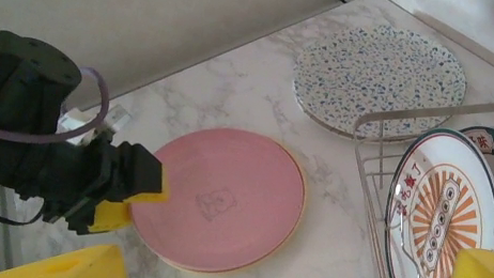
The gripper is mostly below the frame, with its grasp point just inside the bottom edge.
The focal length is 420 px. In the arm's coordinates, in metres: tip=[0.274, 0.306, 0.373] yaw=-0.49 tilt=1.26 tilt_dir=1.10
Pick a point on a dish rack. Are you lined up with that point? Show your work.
Dish rack: at (479, 108)
Going straight down, the gripper lands: below the image
Offset right in the image ≈ 0.195 m
Offset up in the image ≈ 0.297 m
Image right, in the arm's axes = (cos(yaw), sin(yaw)) = (cos(-0.49), sin(-0.49)) = (0.882, -0.471)
Image up, in the arm's axes = (-sin(yaw), cos(yaw)) = (0.471, 0.882)
Move = offset right * image right + offset up * image up = 0.195 * (0.882, -0.471) + 0.297 * (0.471, 0.882) = (0.312, 0.170) m
Goal = tip + move = (0.274, 0.306) + (0.312, 0.170) = (0.586, 0.476) m
Distance to move = sqrt(0.312^2 + 0.170^2) = 0.355 m
Lined up (within 0.02 m)? 0.355 >= 0.02, so no
